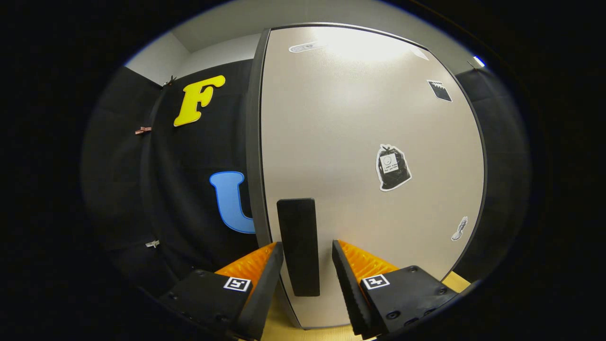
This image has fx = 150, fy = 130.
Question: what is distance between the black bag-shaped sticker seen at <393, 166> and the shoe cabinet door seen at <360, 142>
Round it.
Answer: 5 cm

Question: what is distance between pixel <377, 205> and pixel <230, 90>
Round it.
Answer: 79 cm

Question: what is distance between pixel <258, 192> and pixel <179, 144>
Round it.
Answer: 69 cm

